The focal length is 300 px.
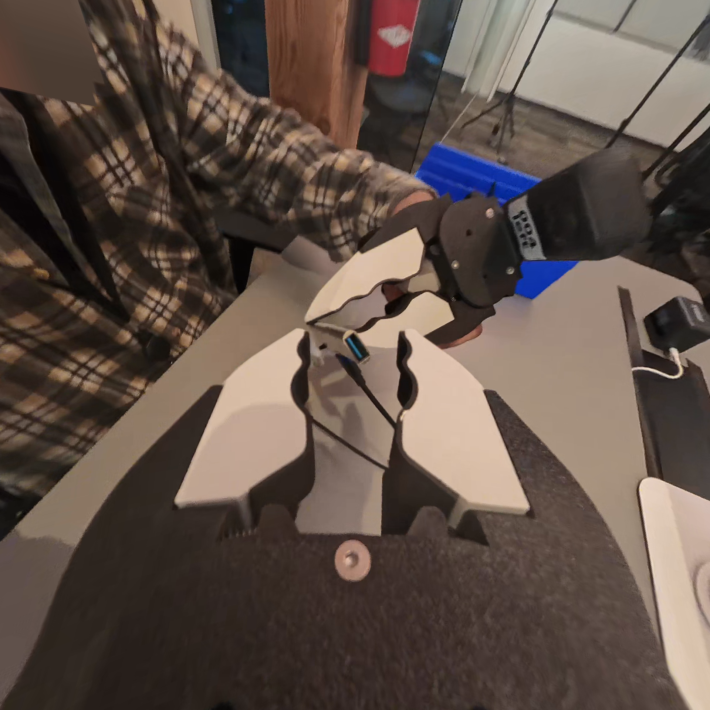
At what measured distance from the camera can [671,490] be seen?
36.1 cm

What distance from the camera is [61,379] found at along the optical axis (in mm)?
283

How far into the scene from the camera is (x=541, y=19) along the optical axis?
3232 mm

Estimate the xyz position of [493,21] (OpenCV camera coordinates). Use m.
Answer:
(1.523, -3.680, 3.284)

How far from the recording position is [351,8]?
0.56m

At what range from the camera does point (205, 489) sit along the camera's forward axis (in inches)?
2.49

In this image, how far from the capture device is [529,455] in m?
0.07

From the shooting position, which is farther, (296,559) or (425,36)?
(425,36)

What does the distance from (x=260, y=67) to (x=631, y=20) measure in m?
3.86

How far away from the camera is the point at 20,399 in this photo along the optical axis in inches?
10.31

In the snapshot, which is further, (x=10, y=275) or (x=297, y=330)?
(x=10, y=275)

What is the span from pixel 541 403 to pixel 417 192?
0.32 metres

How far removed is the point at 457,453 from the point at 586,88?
5412mm

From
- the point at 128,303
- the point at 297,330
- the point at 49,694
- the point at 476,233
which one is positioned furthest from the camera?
the point at 128,303

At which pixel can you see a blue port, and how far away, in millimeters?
[356,347], 183 millimeters

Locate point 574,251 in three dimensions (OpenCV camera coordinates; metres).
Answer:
(0.106, -0.050, 0.145)

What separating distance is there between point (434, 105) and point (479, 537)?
431.0 centimetres

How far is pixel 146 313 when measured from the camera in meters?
0.35
